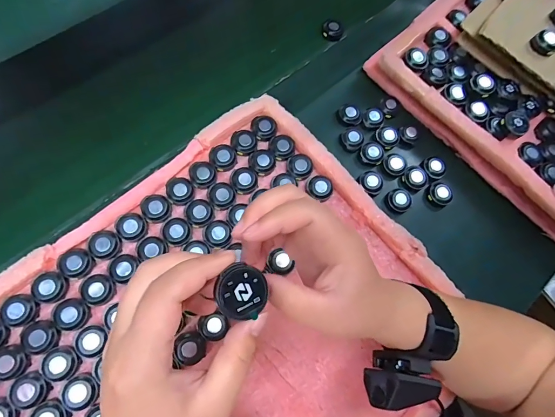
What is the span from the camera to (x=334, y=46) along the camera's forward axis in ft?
1.584

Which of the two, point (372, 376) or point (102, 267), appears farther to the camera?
point (102, 267)

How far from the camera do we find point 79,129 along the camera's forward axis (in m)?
0.475

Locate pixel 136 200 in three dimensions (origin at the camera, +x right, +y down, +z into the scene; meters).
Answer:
(-0.149, -0.008, 0.357)

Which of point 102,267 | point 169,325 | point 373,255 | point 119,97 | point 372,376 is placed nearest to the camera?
point 169,325

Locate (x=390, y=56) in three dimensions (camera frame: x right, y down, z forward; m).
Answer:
(0.145, -0.195, 0.433)

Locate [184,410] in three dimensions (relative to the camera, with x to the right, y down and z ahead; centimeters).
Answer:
(-4.5, 9.7, 16.3)

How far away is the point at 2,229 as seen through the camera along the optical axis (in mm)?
438

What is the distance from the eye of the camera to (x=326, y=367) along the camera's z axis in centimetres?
33.9

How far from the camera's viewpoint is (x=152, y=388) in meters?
0.155

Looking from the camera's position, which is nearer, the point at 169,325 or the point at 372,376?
the point at 169,325

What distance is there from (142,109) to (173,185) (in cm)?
20.8

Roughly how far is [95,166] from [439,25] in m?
0.503

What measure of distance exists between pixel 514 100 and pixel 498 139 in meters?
0.056

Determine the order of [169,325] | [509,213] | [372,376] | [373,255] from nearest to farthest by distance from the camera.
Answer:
1. [169,325]
2. [372,376]
3. [373,255]
4. [509,213]

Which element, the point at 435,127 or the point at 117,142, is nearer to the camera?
the point at 435,127

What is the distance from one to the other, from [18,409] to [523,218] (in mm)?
575

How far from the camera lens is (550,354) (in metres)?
0.296

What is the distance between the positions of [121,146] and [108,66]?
0.111 m

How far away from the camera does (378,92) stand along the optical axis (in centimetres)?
45.2

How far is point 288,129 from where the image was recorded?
0.397 meters

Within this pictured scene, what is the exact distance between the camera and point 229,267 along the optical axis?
184mm

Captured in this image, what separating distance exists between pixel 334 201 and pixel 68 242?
0.929 feet
